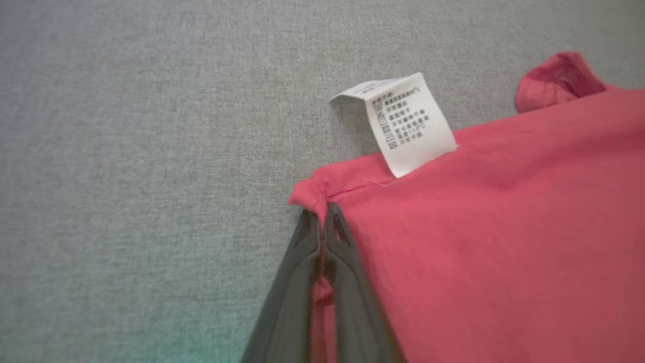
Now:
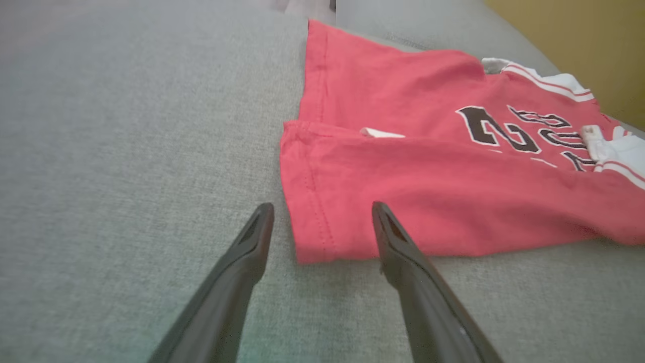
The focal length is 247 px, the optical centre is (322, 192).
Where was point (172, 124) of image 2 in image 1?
[131, 292]
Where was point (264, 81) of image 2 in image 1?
[263, 126]
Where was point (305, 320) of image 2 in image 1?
out of view
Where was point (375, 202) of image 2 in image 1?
moved
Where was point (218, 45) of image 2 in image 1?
[161, 47]
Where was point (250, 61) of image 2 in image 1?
[226, 77]
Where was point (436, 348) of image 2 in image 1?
on the gripper
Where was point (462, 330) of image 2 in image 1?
on the gripper
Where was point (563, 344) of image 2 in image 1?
out of view
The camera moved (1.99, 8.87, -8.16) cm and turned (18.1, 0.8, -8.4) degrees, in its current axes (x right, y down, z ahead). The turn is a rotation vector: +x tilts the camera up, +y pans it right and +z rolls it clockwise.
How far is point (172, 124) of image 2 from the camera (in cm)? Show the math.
Match in image 1: (131, 292)
Lens distortion: small
Without the rotation = (131, 292) rotated by (-18.1, -0.8, 8.4) degrees = (67, 363)
Parallax in y = 363 - 124 = 239 px
Pixels from centre = 363 - 192 = 171 px
Depth = (focal length * move down - pixels from centre * move ahead) / parallax = (247 * 8.87 - 171 * (-8.16)) / 239 = (2190.89 - (-1395.36)) / 239 = 3586.25 / 239 = 15.0 cm
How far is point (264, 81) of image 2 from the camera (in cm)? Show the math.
Match in image 1: (263, 126)
Lens distortion: small
Without the rotation = (263, 126) rotated by (-18.1, -0.8, 8.4) degrees = (266, 197)
Parallax in y = 197 - 81 = 116 px
Pixels from centre = 197 - 192 = 5 px
Depth = (focal length * move down - pixels from centre * move ahead) / parallax = (247 * 8.87 - 5 * (-8.16)) / 116 = (2190.89 - (-40.8)) / 116 = 2231.69 / 116 = 19.2 cm
